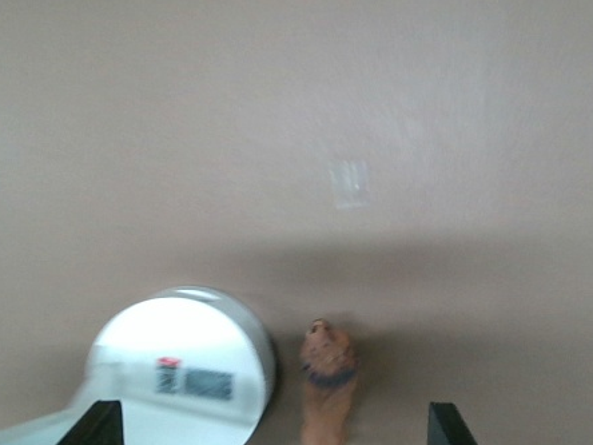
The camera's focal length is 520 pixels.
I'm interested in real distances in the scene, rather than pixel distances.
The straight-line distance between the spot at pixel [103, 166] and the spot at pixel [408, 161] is 21.1 cm.
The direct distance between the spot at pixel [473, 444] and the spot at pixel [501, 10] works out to 28.6 cm.
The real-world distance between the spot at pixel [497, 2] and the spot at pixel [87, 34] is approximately 27.5 cm.
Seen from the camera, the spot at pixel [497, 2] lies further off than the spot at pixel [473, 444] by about 19.7 cm.
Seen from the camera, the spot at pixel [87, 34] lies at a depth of 36.0 cm.
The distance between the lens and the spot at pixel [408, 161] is 33.6 cm.
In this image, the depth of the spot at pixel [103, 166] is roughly 36.6 cm.
